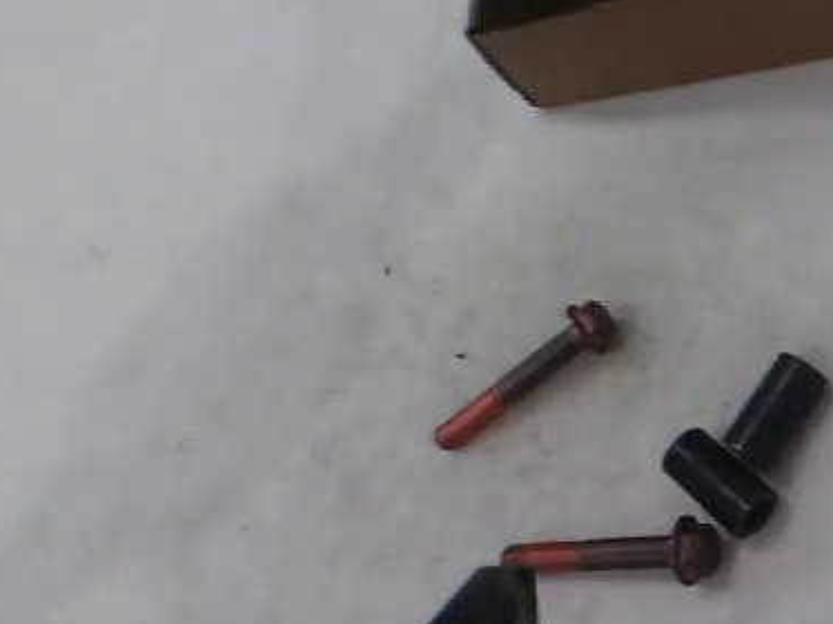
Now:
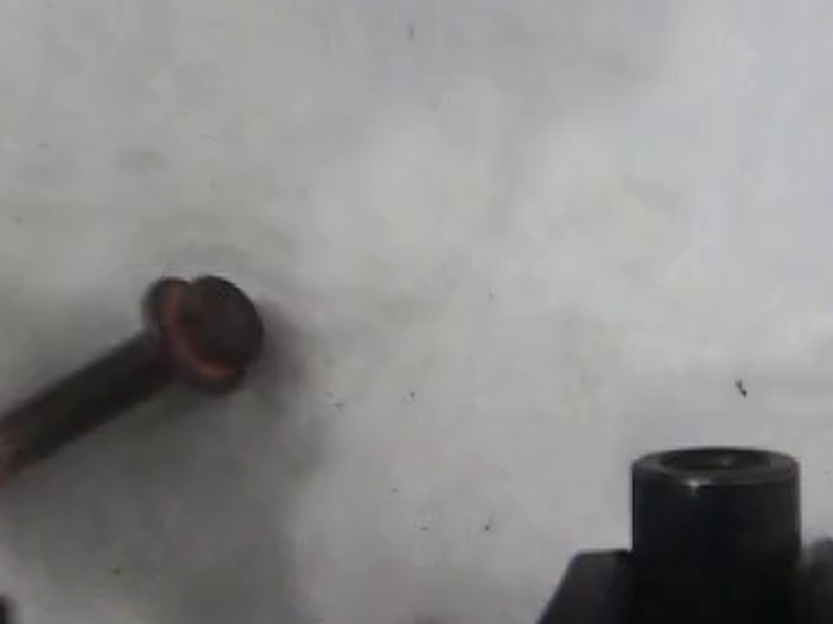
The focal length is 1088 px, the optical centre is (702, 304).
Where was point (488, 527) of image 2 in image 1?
[723, 391]
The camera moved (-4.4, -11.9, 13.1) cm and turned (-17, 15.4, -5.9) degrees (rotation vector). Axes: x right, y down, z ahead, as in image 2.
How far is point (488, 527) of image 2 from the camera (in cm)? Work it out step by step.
Match in image 1: (723, 391)
Lens distortion: small
Corrected for the turn = (723, 391) rotated by (17, -15.4, 5.9) degrees = (428, 46)
Shift in y = 46 − 527 = -481 px
Pixels from centre = 46 − 304 = -258 px
Depth = (focal length × move down − pixels from centre × move ahead) / shift = (1088 × (-11.9) − (-258) × 13.1) / (-481) = (-12947.2 − (-3379.8)) / (-481) = -9567.4 / (-481) = 19.9 cm
